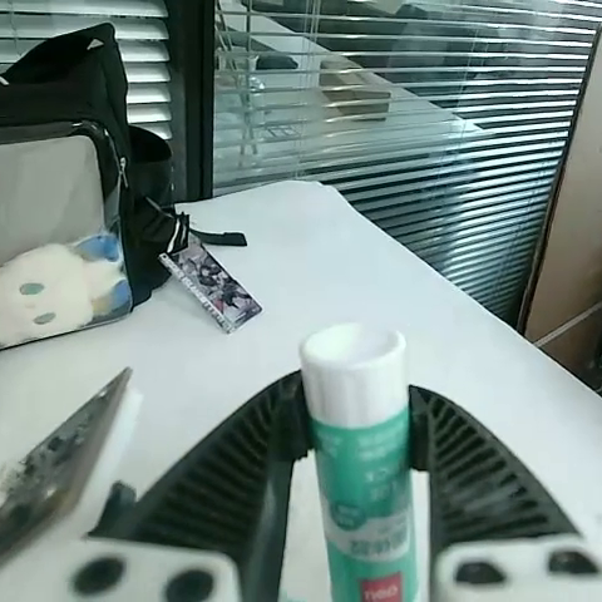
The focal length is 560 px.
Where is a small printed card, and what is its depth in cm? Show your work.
Location: (223, 297)
Endpoints: (180, 251), (246, 321)
Span in the image = sqrt((246 - 180)**2 + (321 - 251)**2) = 96 px
True span ~ 9.6 cm
Distance = focal length * true span / span in the image = 560 * 9.6 / 96 = 56.0 cm
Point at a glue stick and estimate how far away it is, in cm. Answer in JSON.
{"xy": [351, 363], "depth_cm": 11.3}
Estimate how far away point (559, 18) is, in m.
1.02
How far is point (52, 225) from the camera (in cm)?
44.0
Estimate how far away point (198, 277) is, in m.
0.55
